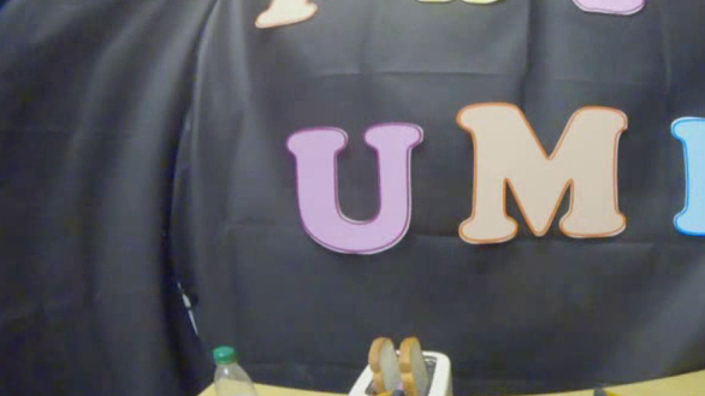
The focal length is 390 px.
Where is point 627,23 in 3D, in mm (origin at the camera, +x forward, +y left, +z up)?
(630, -535, 472)

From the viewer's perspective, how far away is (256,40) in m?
0.874

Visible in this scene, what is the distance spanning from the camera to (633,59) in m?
0.627

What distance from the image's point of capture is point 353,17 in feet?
2.650

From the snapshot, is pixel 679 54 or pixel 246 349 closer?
pixel 679 54

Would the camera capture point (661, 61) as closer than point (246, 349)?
Yes

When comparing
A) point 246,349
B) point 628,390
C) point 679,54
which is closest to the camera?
point 628,390

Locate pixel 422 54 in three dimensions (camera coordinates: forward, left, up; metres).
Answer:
(0.757, -0.119, 0.336)

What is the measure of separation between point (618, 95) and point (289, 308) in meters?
0.856

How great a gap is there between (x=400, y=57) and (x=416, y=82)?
0.078m

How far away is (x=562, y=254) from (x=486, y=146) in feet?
0.935

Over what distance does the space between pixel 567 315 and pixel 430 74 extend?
626 mm

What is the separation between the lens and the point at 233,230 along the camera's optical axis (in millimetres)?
860

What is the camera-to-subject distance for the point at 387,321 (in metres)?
0.763

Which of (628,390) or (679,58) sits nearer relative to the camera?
(628,390)

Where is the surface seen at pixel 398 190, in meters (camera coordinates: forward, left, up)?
(0.762, -0.089, 0.016)

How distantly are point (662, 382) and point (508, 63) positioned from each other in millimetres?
819

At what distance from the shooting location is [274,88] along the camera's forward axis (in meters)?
0.849

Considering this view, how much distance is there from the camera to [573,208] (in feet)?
2.173

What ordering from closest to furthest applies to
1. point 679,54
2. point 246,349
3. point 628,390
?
point 628,390
point 679,54
point 246,349

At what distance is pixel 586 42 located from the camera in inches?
25.93

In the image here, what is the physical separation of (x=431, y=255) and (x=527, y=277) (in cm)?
19.5

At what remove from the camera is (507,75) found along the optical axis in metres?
0.706
